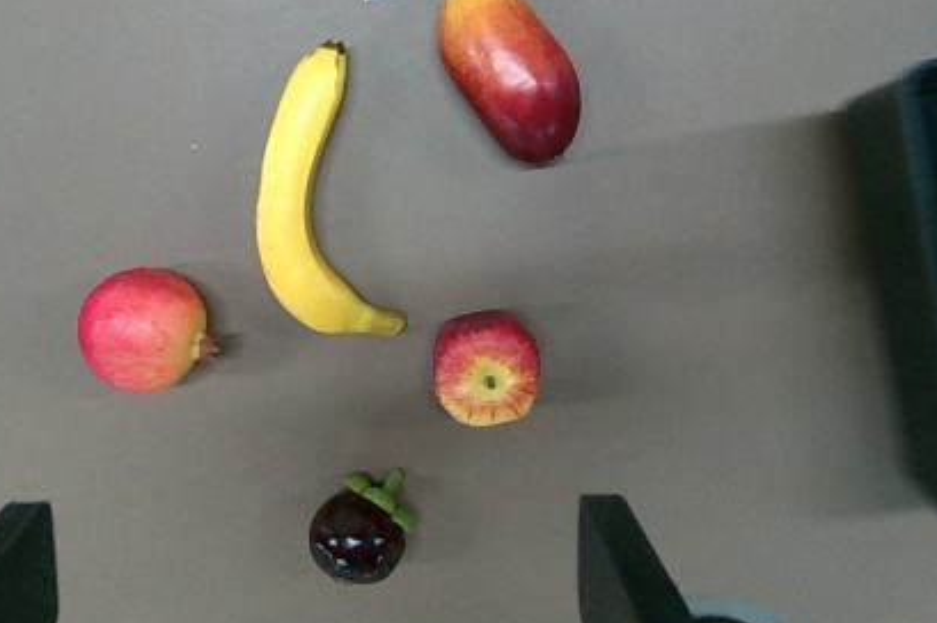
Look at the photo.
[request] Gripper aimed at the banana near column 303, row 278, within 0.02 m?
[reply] no
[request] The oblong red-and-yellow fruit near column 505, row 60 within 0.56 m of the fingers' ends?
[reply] yes
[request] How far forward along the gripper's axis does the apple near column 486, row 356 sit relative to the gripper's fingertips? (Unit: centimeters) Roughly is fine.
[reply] 35 cm along the approach axis.
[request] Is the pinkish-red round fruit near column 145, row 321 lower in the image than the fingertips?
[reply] No.
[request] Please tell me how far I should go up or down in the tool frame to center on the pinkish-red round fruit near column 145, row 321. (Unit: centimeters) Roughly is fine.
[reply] Move 5 cm down.
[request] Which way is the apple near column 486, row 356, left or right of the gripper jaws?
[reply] Confirmed: right.
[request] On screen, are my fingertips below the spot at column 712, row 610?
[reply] No.
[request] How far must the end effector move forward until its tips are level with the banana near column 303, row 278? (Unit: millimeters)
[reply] About 387 mm along the axis.
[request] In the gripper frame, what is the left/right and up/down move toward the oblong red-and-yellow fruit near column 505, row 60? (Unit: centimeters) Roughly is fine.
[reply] Go 8 cm right and 10 cm up.
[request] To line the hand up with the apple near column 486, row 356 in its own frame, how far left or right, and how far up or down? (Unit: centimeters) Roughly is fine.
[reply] It's 7 cm right and 7 cm down.
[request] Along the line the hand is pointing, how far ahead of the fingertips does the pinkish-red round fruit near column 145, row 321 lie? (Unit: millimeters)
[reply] Something like 362 mm.
